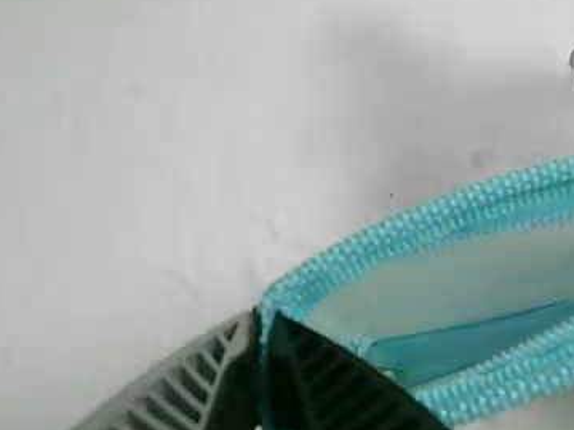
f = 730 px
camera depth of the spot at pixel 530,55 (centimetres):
39.3
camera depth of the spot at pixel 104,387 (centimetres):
36.2
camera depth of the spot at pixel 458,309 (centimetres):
16.9
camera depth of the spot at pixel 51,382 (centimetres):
37.0
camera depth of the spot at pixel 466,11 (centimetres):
41.7
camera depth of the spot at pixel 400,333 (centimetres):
16.9
